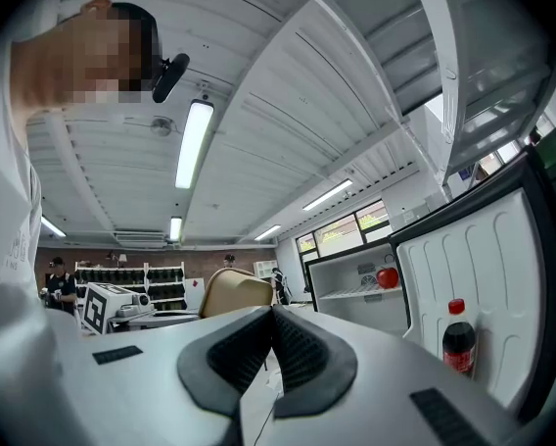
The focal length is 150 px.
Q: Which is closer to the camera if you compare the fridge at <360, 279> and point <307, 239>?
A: The fridge at <360, 279>.
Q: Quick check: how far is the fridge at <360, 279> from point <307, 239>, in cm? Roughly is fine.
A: 430 centimetres.
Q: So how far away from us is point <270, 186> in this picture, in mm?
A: 2891 millimetres.
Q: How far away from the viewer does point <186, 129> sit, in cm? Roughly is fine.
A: 108 centimetres.
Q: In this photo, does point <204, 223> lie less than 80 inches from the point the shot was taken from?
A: No.
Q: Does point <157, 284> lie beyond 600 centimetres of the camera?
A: No.
